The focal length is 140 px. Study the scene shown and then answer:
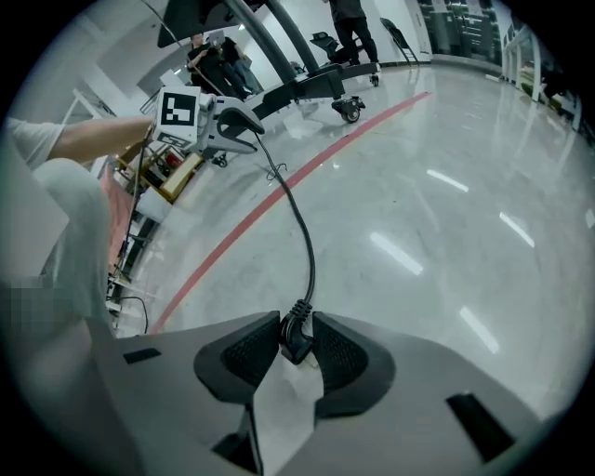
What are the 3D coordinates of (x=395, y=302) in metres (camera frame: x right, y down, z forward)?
(0.074, 0.045, 0.090)

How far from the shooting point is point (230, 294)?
16.7 centimetres

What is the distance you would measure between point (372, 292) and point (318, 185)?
15.4 centimetres

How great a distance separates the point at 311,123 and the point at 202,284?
504 millimetres

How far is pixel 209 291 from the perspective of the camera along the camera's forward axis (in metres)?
0.187

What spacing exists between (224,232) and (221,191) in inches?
7.96

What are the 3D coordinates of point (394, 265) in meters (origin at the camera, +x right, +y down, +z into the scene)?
(0.080, 0.018, 0.103)

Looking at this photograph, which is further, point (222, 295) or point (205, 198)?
point (205, 198)

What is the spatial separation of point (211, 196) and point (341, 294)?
47.3 cm

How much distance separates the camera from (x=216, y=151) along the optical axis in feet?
1.478

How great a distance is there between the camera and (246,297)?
15.3 cm

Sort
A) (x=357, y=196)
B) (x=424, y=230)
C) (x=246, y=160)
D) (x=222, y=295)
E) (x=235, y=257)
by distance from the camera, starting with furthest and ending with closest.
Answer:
1. (x=246, y=160)
2. (x=235, y=257)
3. (x=222, y=295)
4. (x=357, y=196)
5. (x=424, y=230)

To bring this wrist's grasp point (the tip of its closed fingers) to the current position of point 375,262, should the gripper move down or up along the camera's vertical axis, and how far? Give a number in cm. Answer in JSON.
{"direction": "up", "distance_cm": 3.6}

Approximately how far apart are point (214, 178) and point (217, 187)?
168mm

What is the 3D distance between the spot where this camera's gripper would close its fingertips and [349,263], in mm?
65

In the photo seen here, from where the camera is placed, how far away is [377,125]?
21.1cm

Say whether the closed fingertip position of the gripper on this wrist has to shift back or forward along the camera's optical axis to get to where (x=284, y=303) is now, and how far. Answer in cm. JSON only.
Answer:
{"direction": "forward", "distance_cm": 2.3}

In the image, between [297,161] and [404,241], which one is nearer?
[404,241]

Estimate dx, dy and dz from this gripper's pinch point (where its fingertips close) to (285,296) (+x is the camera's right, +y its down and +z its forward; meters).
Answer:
(-0.005, -0.001, 0.027)

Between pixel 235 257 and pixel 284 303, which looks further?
pixel 235 257

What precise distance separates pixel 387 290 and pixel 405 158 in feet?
0.583

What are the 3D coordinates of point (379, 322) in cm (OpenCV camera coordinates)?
(6.1, 5.9, 8.9)

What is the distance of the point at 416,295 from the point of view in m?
0.085

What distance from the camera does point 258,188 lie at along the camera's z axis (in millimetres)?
267

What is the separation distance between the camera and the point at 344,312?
0.341 ft

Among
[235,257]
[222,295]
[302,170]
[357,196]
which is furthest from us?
[302,170]

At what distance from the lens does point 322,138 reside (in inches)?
10.52
